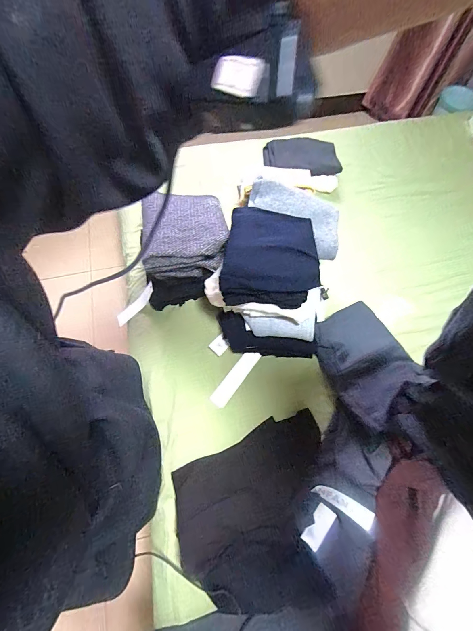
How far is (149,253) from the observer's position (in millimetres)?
780

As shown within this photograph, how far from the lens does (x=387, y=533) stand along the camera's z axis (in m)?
0.716

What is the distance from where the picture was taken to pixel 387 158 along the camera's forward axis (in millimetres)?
1242

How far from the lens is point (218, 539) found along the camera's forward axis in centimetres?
68.1

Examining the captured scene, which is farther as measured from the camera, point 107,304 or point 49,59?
point 107,304

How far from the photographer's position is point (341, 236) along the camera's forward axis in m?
1.097

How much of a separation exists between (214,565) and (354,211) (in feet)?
3.778

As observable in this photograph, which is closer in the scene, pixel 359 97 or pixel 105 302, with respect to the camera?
pixel 105 302

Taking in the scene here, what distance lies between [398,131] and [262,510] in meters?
1.504

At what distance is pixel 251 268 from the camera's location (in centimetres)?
71.7

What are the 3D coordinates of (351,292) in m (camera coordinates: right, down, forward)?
(0.400, -0.079, 1.046)

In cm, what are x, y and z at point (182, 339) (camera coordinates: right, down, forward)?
(-16.3, 7.4, 90.7)

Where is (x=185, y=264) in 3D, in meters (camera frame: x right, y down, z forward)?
(-0.139, -0.138, 0.822)

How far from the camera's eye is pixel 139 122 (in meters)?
0.185

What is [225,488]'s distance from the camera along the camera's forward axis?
73.4 centimetres

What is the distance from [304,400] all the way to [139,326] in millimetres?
543

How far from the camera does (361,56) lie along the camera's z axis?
1595mm

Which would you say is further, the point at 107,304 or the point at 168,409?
the point at 107,304

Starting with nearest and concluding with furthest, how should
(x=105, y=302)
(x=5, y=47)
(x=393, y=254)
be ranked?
(x=5, y=47)
(x=393, y=254)
(x=105, y=302)

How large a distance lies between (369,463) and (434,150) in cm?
123.6

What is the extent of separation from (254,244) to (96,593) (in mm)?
691

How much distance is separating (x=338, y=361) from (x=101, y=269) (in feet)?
3.681

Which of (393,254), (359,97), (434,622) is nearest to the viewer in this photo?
(434,622)
